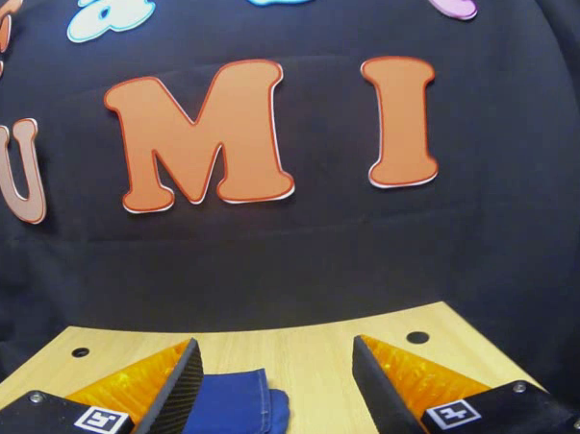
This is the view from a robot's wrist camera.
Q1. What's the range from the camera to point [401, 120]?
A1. 0.577 meters

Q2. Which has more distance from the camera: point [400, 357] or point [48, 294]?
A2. Point [48, 294]

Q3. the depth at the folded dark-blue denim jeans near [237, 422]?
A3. 0.377 meters

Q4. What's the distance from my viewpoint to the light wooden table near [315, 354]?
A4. 0.615 meters

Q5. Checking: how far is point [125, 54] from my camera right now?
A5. 0.469 meters

